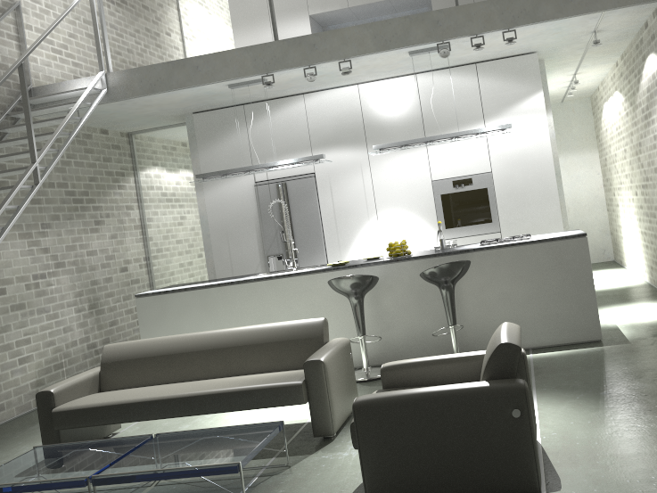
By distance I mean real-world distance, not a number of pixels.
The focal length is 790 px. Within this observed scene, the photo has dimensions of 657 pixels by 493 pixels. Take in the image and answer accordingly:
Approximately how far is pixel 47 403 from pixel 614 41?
7012 millimetres

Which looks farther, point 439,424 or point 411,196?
point 411,196

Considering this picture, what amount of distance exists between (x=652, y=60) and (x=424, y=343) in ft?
12.4

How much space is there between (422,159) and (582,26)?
2.35 meters

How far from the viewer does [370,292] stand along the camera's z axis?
7446 mm

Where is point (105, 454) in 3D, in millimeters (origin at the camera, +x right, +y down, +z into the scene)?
(-1282, 1196, 4707)

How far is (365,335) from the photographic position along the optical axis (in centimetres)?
705

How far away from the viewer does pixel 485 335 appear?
7215mm

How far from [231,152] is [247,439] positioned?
5690mm

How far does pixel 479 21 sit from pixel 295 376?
4043 mm

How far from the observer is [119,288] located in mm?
9966

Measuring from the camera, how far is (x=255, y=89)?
881cm

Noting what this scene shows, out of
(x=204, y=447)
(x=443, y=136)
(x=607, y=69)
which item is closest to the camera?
(x=204, y=447)

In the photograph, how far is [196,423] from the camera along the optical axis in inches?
249

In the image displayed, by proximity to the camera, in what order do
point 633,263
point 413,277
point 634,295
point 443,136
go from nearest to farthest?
point 413,277
point 443,136
point 634,295
point 633,263

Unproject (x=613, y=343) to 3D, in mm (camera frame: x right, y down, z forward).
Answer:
(2490, 850, 6815)

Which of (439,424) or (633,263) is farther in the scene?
(633,263)

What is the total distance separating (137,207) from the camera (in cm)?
1069

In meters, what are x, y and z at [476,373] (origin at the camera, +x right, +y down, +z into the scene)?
(0.83, 0.71, 4.43)

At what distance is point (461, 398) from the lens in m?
3.66

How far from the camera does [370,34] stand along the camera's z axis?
25.2ft

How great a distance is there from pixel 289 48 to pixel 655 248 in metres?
5.08

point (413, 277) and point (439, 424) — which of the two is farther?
point (413, 277)
